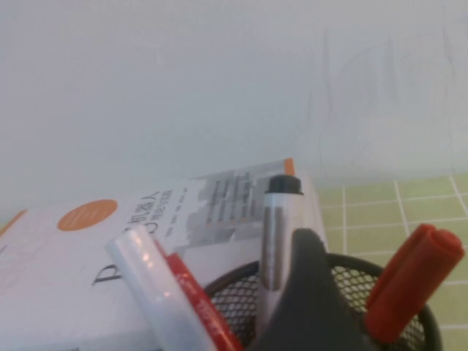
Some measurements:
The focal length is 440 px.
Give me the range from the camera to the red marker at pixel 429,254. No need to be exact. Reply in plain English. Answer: Looks like 13 centimeters.
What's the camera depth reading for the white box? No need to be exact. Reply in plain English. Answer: 29 centimeters from the camera.
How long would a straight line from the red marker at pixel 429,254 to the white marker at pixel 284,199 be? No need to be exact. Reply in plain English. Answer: About 6 centimeters apart.
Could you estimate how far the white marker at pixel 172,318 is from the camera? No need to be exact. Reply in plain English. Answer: Maybe 15 centimeters.
